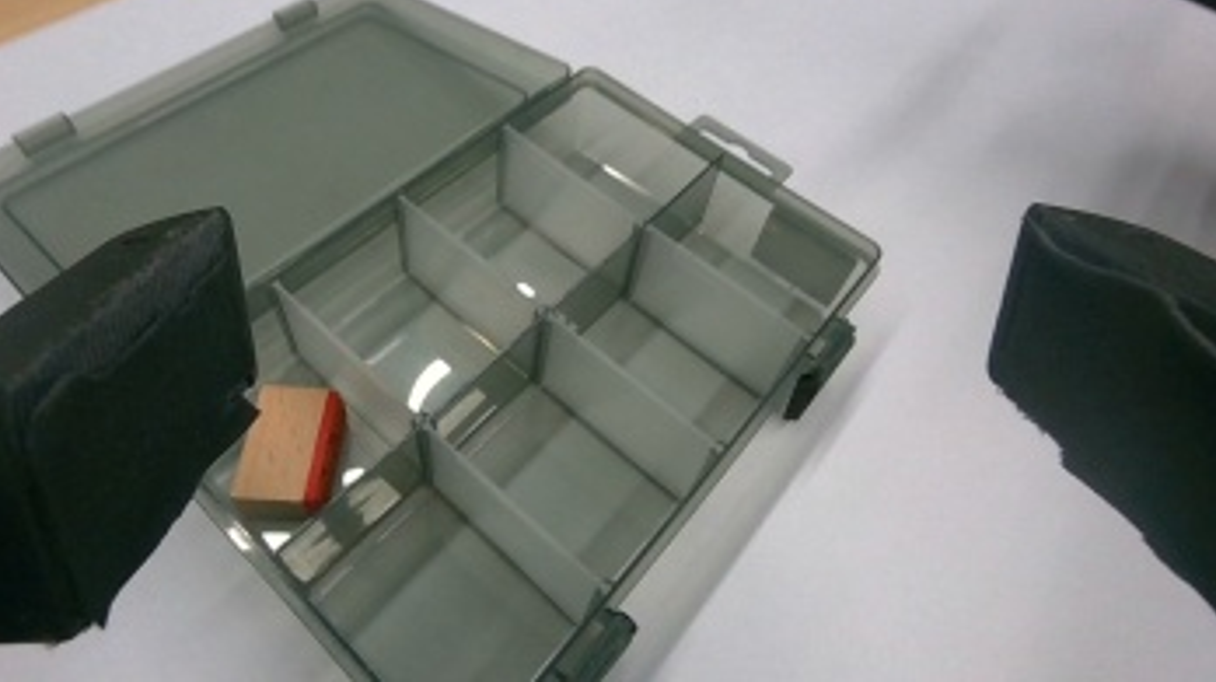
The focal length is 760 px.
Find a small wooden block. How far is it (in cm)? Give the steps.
Position in the image: (291, 445)
Opposite edges: (279, 520), (300, 385)
Size in the image = sqrt((300 - 279)**2 + (520 - 385)**2) = 137 px
True size ~ 3.8 cm
Distance from the camera = focal length * true size / size in the image = 760 * 3.8 / 137 = 21.1 cm
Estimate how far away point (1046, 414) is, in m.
0.078
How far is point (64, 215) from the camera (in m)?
0.269
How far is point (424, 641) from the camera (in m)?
0.202
